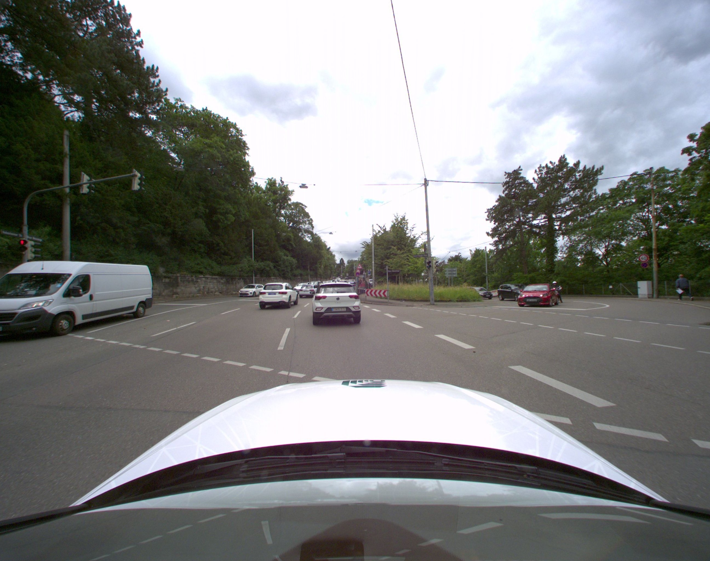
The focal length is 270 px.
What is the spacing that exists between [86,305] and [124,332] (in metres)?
1.84

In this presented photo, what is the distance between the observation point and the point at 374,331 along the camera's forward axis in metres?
8.11

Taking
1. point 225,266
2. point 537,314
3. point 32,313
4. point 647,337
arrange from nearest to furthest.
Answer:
point 647,337, point 32,313, point 537,314, point 225,266

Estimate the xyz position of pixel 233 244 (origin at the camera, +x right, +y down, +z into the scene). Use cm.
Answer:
(-1550, -420, 3264)

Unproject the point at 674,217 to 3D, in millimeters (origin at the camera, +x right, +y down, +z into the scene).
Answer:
(26704, -5160, 22541)

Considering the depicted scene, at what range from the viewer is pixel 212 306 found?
18.1 meters

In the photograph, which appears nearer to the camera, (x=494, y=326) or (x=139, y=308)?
(x=494, y=326)

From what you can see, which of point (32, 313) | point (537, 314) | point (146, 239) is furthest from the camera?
point (146, 239)

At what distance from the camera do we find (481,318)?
10.6 meters

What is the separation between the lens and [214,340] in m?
7.34

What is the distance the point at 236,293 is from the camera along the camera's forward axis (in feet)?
110

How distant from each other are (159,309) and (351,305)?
517 inches

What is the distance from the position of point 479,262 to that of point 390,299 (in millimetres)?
41380

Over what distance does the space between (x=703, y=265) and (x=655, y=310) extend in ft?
46.4

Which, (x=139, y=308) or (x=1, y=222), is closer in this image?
(x=139, y=308)

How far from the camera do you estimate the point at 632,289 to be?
24.9 metres

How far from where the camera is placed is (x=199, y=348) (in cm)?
641

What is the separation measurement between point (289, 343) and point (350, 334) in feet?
6.14

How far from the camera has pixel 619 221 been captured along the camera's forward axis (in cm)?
2354

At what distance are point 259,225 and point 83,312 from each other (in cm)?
3315

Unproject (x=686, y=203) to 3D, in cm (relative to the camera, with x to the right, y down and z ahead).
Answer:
(2684, -608, 2182)

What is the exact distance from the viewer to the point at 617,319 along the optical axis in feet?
32.1

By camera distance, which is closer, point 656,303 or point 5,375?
point 5,375
